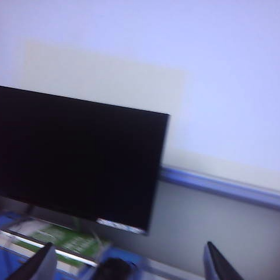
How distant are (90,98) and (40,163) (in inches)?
9.87

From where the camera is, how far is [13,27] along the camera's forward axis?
36.47 inches

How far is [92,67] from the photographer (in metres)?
0.849

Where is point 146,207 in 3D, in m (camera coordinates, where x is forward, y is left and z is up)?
(0.684, -0.016, -0.175)

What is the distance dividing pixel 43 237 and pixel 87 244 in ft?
0.401

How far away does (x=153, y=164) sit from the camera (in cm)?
67.5

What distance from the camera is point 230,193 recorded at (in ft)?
2.279

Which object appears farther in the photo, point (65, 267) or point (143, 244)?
point (143, 244)

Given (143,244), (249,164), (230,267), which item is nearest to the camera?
(230,267)

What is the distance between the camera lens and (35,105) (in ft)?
2.520

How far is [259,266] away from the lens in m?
0.694

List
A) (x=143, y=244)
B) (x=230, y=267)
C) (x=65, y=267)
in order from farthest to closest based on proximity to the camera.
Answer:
(x=143, y=244) > (x=65, y=267) > (x=230, y=267)

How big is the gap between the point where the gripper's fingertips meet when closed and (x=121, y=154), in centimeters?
60.4

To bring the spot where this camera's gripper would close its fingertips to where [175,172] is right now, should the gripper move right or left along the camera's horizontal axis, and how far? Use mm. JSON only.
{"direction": "right", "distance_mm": 105}

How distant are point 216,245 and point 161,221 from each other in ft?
0.547

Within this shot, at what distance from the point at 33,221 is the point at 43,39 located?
0.581m

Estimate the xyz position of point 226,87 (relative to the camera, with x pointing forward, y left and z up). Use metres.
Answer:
(0.726, -0.239, 0.147)

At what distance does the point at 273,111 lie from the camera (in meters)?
0.692

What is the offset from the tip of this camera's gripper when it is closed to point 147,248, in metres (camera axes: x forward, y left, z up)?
(0.702, -0.026, -0.287)

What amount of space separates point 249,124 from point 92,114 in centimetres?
42.9

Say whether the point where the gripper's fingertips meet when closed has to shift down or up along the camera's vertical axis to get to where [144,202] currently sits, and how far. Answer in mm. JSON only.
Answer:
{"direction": "down", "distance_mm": 123}

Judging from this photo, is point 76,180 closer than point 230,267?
No

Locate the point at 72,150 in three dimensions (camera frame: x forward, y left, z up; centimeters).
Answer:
(73.9, 18.4, -2.8)

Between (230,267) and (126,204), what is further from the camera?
(126,204)

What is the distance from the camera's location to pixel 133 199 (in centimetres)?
69.2

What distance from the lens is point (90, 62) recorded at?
850 millimetres

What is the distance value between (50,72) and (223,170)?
635 millimetres
